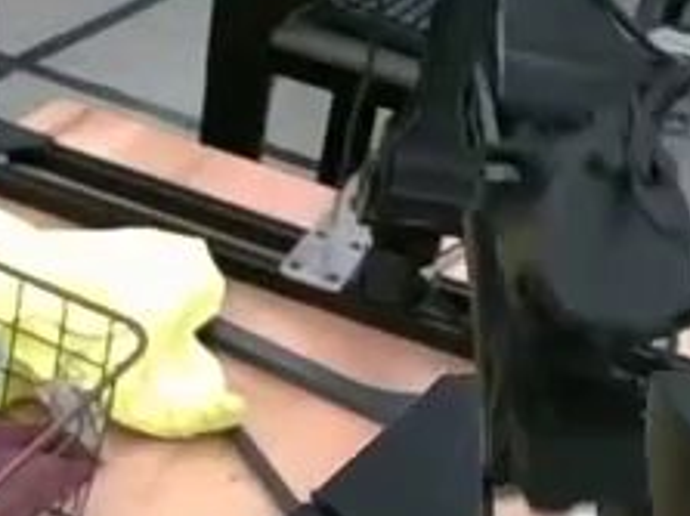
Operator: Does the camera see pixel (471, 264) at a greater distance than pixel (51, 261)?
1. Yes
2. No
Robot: 2
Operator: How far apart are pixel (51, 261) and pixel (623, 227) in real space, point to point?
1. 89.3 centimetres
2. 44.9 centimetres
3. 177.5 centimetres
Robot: 2
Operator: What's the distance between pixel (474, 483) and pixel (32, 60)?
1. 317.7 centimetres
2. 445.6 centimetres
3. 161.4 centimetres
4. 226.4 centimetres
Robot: 1
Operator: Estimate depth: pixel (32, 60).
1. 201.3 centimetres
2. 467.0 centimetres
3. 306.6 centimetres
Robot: 3
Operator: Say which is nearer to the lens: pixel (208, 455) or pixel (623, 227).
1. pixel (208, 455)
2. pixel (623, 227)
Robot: 2
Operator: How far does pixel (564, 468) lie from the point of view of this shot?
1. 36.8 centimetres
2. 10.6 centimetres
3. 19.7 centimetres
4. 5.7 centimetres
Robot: 1
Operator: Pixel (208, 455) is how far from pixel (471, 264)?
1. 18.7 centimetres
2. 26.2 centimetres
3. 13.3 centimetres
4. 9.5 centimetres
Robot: 2
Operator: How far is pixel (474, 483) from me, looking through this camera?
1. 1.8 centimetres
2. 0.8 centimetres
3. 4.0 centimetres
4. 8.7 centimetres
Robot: 4
